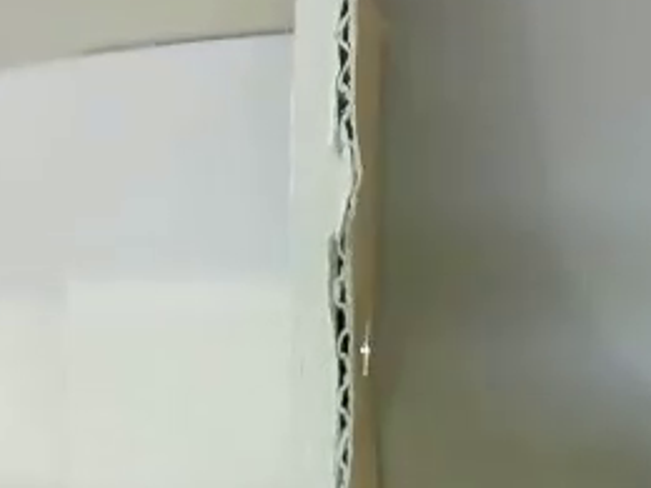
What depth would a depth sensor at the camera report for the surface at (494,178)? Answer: 325 millimetres
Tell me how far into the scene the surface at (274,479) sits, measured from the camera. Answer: 327 millimetres
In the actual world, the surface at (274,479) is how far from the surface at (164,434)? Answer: 48 millimetres
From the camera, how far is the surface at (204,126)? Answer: 353 millimetres
